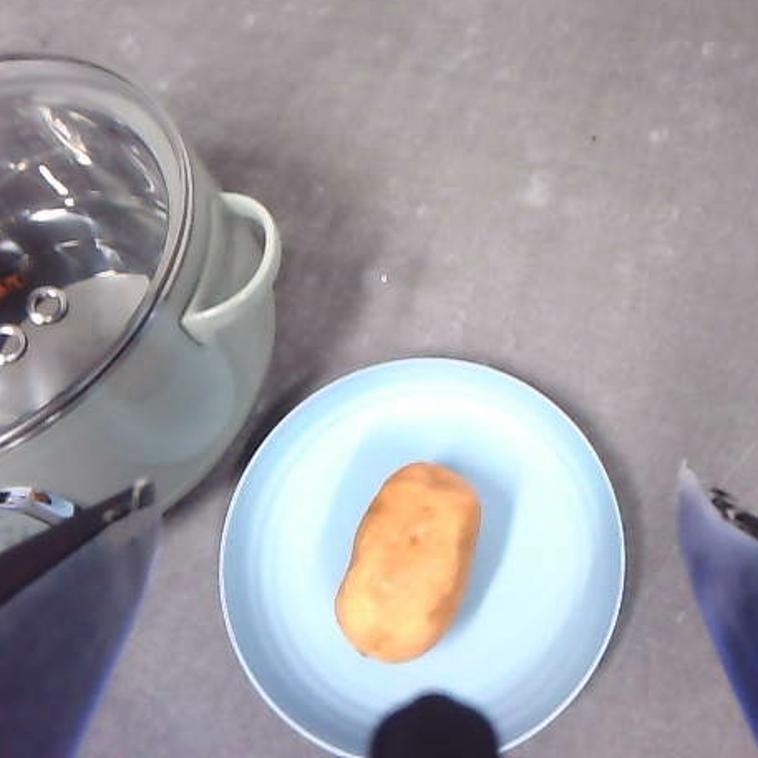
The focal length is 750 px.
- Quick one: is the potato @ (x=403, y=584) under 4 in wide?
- yep
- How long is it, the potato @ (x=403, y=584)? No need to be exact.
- I make the potato @ (x=403, y=584) about 4 in.
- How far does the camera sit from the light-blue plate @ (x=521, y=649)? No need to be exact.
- The light-blue plate @ (x=521, y=649) sits about 14 in away.
